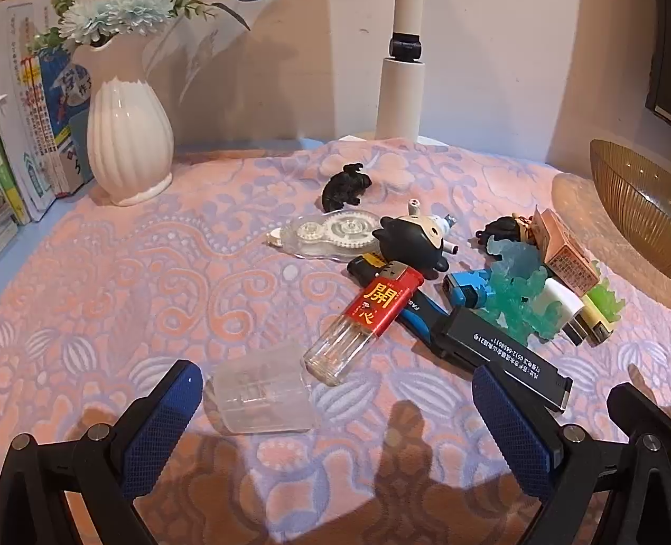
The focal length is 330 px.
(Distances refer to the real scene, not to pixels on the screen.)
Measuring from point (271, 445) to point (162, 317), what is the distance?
3.97 inches

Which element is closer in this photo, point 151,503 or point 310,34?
point 151,503

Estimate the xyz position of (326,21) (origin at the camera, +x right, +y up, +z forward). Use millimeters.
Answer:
(-11, 303, 307)

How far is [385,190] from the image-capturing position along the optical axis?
0.874 feet

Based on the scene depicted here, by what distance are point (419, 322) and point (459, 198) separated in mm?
152

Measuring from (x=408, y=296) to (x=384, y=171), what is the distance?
6.00 inches

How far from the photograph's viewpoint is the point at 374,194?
0.269 meters

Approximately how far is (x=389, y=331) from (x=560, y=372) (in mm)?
105

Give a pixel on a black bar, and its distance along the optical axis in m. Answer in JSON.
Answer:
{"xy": [501, 351], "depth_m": 0.140}

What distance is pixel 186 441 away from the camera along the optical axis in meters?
0.120

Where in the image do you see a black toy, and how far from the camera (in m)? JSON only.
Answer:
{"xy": [346, 186], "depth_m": 0.251}

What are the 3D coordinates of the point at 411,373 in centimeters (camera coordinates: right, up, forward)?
(3.7, -5.0, 15.2)

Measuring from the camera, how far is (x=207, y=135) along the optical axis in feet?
1.360

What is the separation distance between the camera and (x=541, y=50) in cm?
29.3

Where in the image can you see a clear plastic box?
(261, 395)

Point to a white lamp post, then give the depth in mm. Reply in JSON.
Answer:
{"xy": [403, 74], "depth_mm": 281}

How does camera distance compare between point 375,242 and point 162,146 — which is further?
point 162,146

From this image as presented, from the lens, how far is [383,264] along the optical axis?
19.7cm

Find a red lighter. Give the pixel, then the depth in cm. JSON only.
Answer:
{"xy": [365, 321], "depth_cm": 15.9}

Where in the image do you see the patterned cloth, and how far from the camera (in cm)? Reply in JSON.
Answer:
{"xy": [101, 297], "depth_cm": 17.7}

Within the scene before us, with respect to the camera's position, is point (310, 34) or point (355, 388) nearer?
point (355, 388)

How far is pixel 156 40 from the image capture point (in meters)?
0.310

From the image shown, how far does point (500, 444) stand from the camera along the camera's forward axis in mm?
82
